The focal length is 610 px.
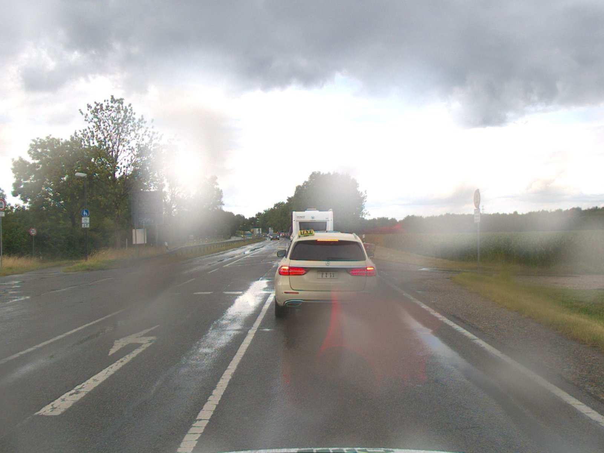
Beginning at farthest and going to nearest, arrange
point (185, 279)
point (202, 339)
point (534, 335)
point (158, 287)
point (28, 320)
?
point (185, 279), point (158, 287), point (28, 320), point (534, 335), point (202, 339)

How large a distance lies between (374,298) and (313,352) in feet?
4.16

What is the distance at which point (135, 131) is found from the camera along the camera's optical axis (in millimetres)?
47998

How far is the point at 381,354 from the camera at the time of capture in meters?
7.34

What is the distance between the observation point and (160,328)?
9.56 m

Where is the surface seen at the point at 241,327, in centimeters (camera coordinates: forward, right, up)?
(933, -92, -147)

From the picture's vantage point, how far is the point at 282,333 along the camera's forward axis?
30.0ft

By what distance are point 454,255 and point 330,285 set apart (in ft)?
116

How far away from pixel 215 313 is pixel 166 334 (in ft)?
7.69

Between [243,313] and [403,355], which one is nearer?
[403,355]

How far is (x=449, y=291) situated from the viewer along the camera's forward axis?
16139 mm

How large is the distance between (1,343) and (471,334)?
6664 mm

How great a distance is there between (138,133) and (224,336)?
4273cm

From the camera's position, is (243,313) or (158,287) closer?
(243,313)

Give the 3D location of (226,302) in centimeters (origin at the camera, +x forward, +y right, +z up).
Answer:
(1302, -160, -154)

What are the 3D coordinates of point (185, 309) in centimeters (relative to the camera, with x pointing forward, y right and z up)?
(1194, -227, -154)

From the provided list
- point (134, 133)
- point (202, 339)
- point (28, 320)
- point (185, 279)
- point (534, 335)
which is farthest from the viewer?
point (134, 133)

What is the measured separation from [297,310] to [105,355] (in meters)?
3.43

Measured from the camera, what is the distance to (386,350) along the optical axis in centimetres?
752

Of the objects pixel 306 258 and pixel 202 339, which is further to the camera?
pixel 306 258

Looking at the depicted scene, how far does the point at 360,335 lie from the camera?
9.35 meters

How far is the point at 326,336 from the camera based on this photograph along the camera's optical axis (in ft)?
31.3

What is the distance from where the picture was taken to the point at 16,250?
59256mm
